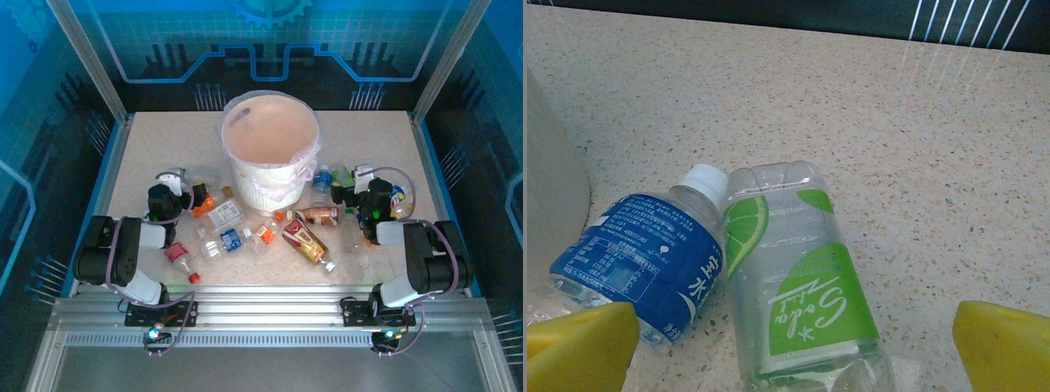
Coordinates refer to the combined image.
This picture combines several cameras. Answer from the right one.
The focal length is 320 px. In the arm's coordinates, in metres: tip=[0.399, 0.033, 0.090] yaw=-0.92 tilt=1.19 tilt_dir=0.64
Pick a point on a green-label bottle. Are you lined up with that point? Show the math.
Green-label bottle: pixel (796, 294)
Spot straight below the gripper: (792, 342)
Offset right in the image ≈ 0.001 m
Offset up in the image ≈ 0.017 m
Image right, in the arm's axes = (cos(yaw), sin(yaw)) = (cos(-0.92), sin(-0.92)) = (0.606, -0.796)
Image up, in the arm's axes = (-sin(yaw), cos(yaw)) = (0.796, 0.606)
Move = offset right * image right + offset up * image up = 0.001 * (0.606, -0.796) + 0.017 * (0.796, 0.606) = (0.014, 0.010) m
New position = tip + move = (0.399, 0.033) + (0.014, 0.010) = (0.413, 0.043) m
Length of the move = sqrt(0.014^2 + 0.010^2) = 0.017 m
Lined up (within 0.02 m)? 0.017 < 0.02, so yes
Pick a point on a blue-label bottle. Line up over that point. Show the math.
Blue-label bottle: pixel (642, 261)
Spot straight below the gripper: (792, 342)
Offset right in the image ≈ -0.060 m
Offset up in the image ≈ 0.030 m
Image right, in the arm's axes = (cos(yaw), sin(yaw)) = (cos(-0.92), sin(-0.92)) = (0.606, -0.796)
Image up, in the arm's axes = (-sin(yaw), cos(yaw)) = (0.796, 0.606)
Move = offset right * image right + offset up * image up = -0.060 * (0.606, -0.796) + 0.030 * (0.796, 0.606) = (-0.012, 0.066) m
New position = tip + move = (0.399, 0.033) + (-0.012, 0.066) = (0.387, 0.099) m
Length of the move = sqrt((-0.012)^2 + 0.066^2) = 0.067 m
Lined up already (within 0.02 m)? 0.067 >= 0.02, so no
